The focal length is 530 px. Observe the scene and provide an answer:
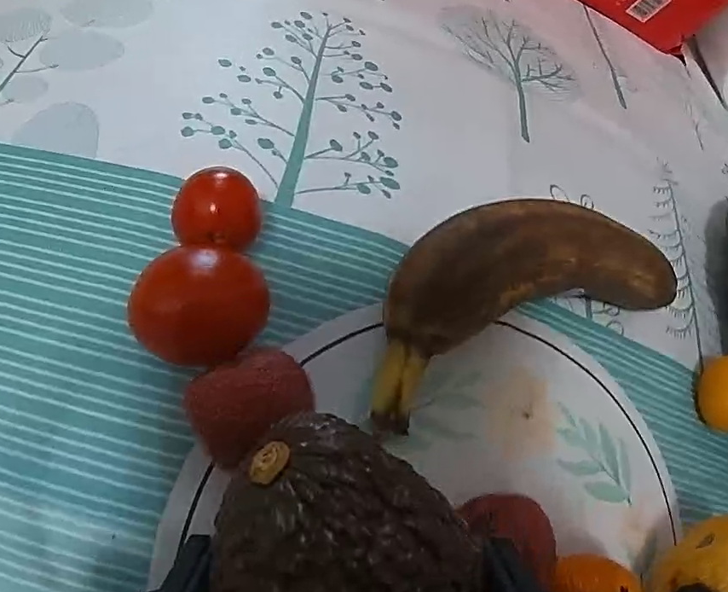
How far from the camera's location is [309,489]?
0.268ft

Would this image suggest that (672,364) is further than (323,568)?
Yes

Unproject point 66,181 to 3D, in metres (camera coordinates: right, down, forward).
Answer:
(-0.097, -0.043, 0.154)

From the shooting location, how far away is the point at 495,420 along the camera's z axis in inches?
6.51

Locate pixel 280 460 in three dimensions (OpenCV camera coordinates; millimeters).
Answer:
(-14, 28, 86)

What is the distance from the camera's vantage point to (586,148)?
0.840 ft

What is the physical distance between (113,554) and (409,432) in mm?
92

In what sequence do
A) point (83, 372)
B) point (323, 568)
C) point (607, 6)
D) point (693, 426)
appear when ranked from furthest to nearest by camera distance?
point (607, 6), point (693, 426), point (83, 372), point (323, 568)

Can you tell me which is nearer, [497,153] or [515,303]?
[515,303]

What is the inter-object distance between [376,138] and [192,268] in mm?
107

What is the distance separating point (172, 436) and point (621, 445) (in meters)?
0.162

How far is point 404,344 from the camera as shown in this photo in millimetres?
148

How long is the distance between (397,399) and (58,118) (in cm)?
15.7

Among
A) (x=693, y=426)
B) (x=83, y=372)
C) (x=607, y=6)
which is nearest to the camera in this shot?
(x=83, y=372)

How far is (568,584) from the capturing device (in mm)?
124

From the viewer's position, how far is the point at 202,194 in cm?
14.0

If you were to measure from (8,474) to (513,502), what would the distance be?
0.140 metres

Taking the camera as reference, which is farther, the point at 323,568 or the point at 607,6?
the point at 607,6

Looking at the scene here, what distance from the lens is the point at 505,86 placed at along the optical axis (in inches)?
10.03

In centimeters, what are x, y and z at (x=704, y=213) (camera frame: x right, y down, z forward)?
(21.6, -6.5, 28.5)

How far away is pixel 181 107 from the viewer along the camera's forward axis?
0.181 metres

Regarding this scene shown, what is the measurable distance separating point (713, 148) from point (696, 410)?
25.3cm

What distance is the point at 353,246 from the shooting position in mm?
176
